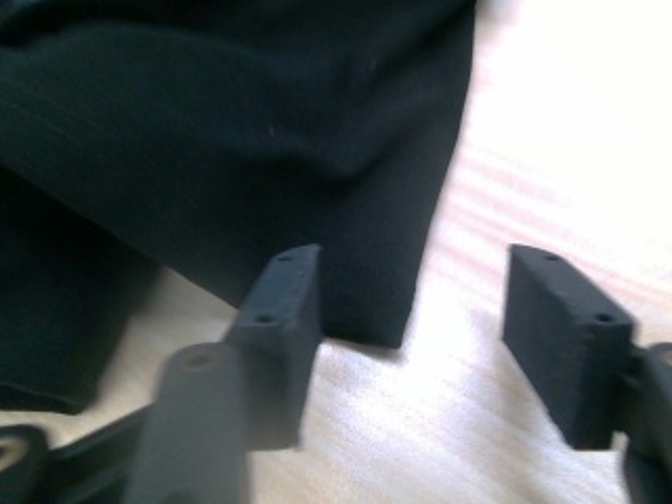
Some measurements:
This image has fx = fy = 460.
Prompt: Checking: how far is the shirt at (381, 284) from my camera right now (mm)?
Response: 104 millimetres.

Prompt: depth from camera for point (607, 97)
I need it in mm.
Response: 146 millimetres.

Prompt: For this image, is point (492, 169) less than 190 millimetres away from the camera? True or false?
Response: True.

